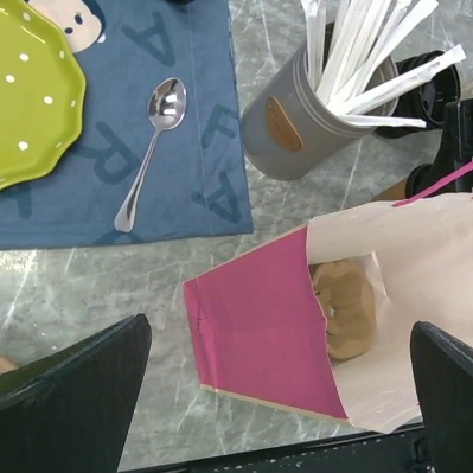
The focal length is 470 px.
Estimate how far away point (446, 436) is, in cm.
11.2
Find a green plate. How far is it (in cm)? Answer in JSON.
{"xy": [2, 81], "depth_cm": 41.5}
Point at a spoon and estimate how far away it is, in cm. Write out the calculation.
Position in the image: (168, 98)
Edges: (125, 232), (176, 79)
Size in pixels = √((176 - 125)² + (232 - 79)²) = 161 px
Actual size ≈ 17.2 cm
Depth = focal length · actual size / size in pixels = 470 · 17.2 / 161 = 50.2 cm
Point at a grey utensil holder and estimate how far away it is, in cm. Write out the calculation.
Position in the image: (289, 129)
Edges: (265, 87), (323, 159)
Size in pixels = √((323 - 265)² + (159 - 87)²) = 92 px
Actual size ≈ 9.2 cm
Depth = focal length · actual size / size in pixels = 470 · 9.2 / 92 = 47.0 cm
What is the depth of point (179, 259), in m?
0.481
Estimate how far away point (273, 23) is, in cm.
57.2
